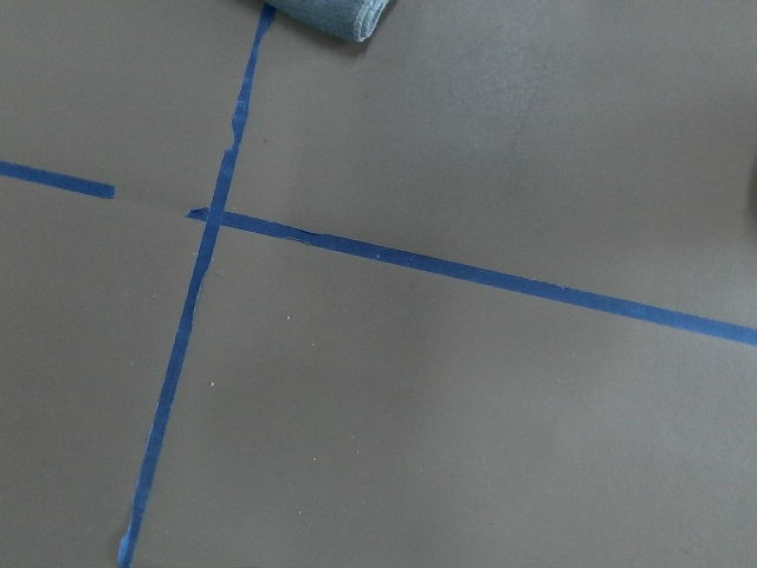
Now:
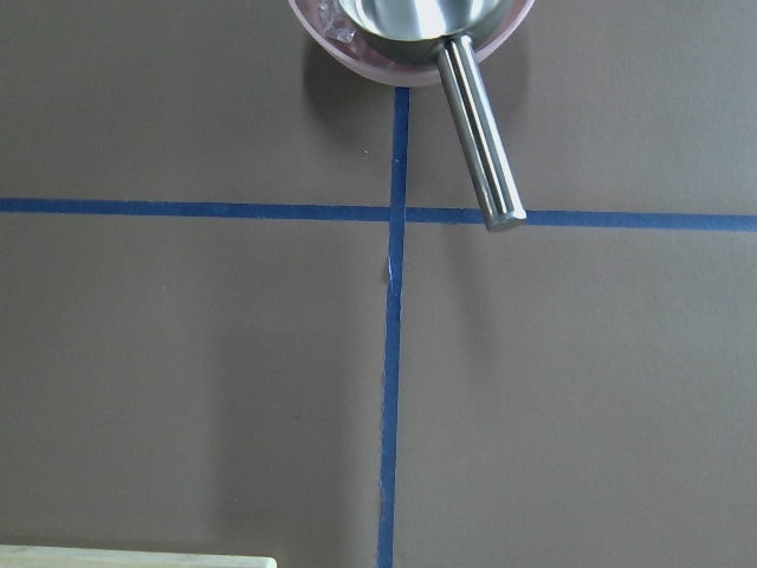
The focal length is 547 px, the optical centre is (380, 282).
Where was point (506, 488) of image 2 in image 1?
out of view
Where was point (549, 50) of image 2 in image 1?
out of view
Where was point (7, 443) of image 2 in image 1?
[353, 515]
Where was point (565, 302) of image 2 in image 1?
out of view
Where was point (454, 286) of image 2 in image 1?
out of view
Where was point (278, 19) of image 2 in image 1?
[730, 122]
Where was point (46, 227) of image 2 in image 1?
[438, 290]
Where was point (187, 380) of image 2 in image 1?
[569, 486]
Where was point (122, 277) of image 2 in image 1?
[514, 360]
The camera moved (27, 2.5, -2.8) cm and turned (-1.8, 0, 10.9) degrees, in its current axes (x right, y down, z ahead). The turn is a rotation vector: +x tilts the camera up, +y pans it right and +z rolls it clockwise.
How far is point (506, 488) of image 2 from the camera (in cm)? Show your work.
Match in image 1: out of view, so can't triangulate
Estimated depth ≈ 35.6 cm
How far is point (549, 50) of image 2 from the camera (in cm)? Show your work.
Match in image 1: out of view, so can't triangulate
Estimated depth ≈ 36.1 cm
